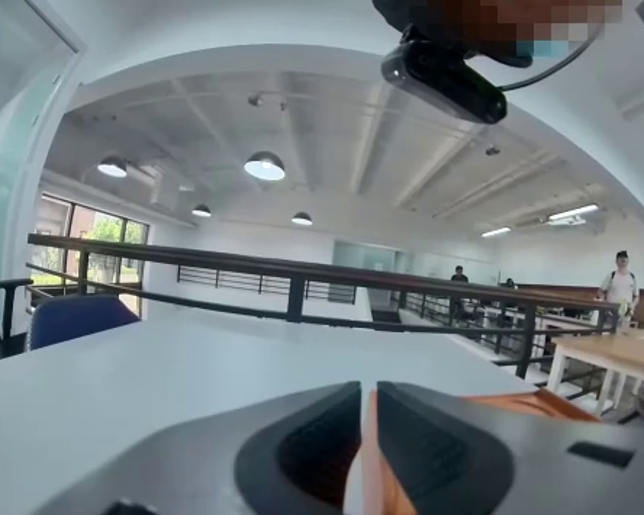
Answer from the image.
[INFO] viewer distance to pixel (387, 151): 433 cm.
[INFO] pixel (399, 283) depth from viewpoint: 94 cm.
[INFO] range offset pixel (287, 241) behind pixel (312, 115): 269 cm.
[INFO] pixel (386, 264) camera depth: 614 cm.
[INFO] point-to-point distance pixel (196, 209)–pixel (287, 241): 275 cm.
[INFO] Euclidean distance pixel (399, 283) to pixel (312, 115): 393 cm.
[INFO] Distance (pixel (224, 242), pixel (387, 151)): 513 cm.
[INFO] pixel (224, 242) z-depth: 653 cm.
